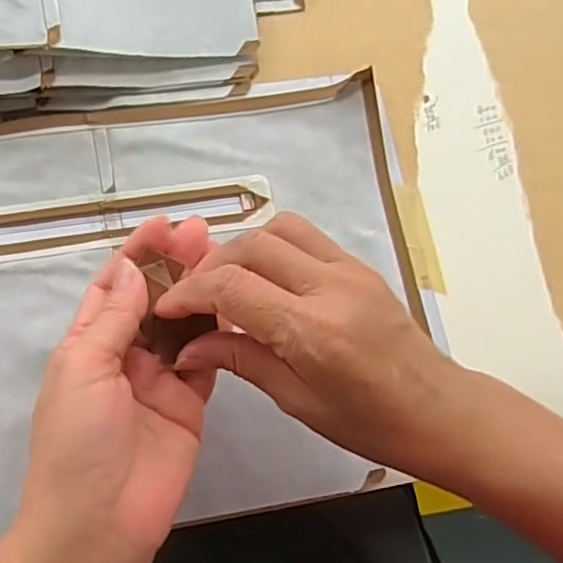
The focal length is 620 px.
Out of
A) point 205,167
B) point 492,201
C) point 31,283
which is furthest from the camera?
point 492,201

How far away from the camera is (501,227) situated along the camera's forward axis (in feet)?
1.409

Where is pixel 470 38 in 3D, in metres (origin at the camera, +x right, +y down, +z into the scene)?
(0.117, -0.156, 0.444)

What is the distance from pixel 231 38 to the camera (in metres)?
0.388

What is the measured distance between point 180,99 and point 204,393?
18.8 centimetres

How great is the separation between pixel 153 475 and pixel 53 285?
5.45 inches

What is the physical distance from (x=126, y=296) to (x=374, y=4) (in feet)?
0.913

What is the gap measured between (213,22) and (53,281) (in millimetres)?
186

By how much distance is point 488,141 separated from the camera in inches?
16.98

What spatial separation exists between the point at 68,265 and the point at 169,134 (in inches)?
3.96

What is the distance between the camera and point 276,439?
346 mm

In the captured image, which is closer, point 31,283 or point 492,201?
point 31,283

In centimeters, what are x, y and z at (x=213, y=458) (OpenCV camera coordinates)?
(-3.7, 9.6, 33.2)

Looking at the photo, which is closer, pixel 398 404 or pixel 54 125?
pixel 398 404

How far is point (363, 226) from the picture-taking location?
1.286 feet

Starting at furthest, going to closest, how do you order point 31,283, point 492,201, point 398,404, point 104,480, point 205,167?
point 492,201 > point 205,167 > point 31,283 > point 398,404 > point 104,480

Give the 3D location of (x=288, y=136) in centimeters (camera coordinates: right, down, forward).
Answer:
(0.1, -8.7, 38.8)

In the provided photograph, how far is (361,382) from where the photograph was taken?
0.816 feet

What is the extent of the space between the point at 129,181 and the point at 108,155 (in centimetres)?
2.0

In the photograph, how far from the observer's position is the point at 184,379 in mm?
290

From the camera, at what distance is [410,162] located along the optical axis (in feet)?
1.357

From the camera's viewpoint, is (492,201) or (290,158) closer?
(290,158)

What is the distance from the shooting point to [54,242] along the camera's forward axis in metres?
0.339
